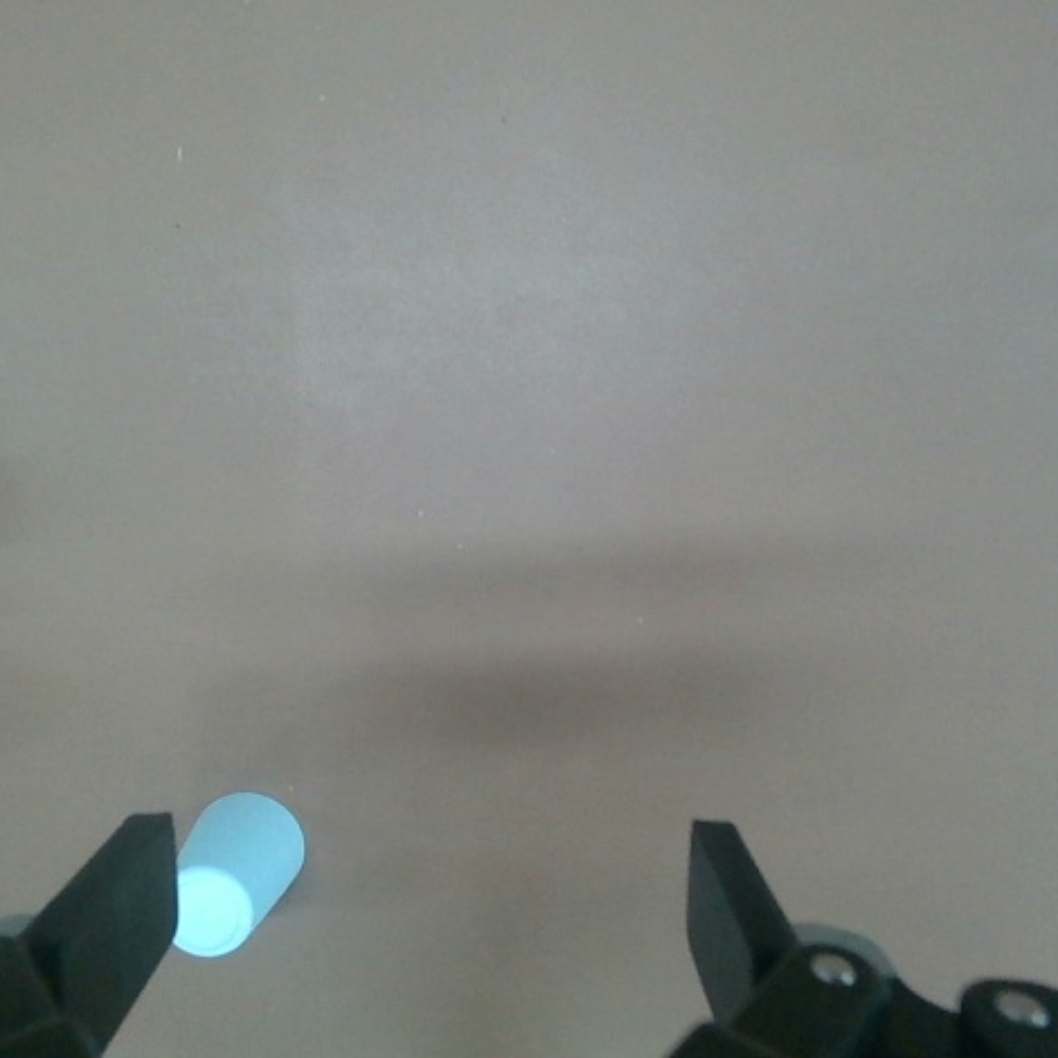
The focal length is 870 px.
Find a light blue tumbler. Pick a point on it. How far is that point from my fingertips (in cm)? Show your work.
Where the fingertips would meet: pixel (441, 838), depth ≈ 16.4 cm
Light blue tumbler: pixel (239, 861), depth ≈ 51.3 cm
Forward = object depth - fingertip depth = 51.3 - 16.4 = 34.9 cm
Right of the fingertips ≈ -14.2 cm
Down from the fingertips ≈ 14.1 cm
Straight-line distance = sqrt(forward^2 + right^2 + down^2) = sqrt(34.9^2 + (-14.2)^2 + 14.1^2) = 40.2 cm
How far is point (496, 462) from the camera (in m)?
0.546
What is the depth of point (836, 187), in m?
0.519
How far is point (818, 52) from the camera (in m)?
0.510
